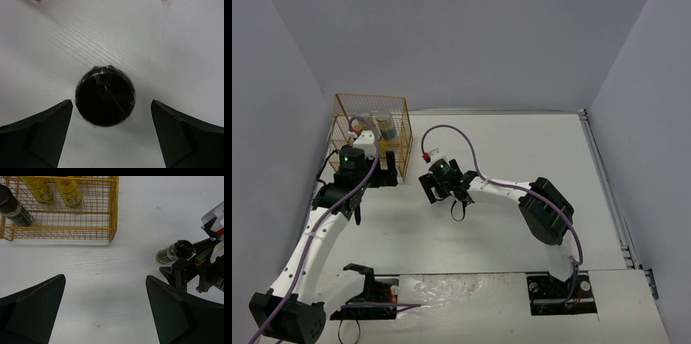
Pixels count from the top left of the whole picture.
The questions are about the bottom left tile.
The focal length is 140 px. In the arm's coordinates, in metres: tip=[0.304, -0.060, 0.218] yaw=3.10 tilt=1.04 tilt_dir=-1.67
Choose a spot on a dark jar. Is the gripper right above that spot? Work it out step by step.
Dark jar: pixel (14, 205)
Spot straight below the gripper: (100, 281)
Error right in the picture ≈ -0.152 m
Error up in the picture ≈ 0.122 m
Picture right, in the arm's axes = (cos(yaw), sin(yaw)) = (cos(3.10), sin(3.10)) = (-0.999, 0.042)
Picture up, in the arm's axes = (-sin(yaw), cos(yaw)) = (-0.042, -0.999)
Move = error right · picture right + error up · picture up = -0.152 · (-0.999, 0.042) + 0.122 · (-0.042, -0.999) = (0.147, -0.128) m
New position = tip + move = (0.304, -0.060) + (0.147, -0.128) = (0.451, -0.188) m
Length of the move = √(0.147² + (-0.128)²) = 0.195 m
Lined up (within 0.02 m)? 0.195 ≥ 0.02, so no
